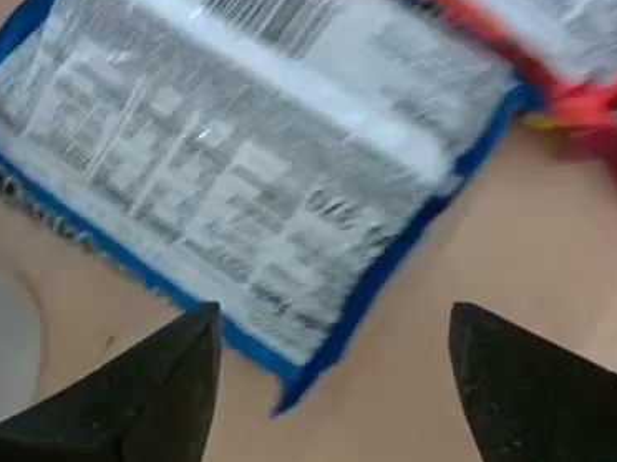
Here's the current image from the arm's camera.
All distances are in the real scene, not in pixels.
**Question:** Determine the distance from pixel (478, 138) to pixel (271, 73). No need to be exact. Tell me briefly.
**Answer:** roughly 5 cm

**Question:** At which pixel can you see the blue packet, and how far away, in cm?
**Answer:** (229, 141), 13 cm

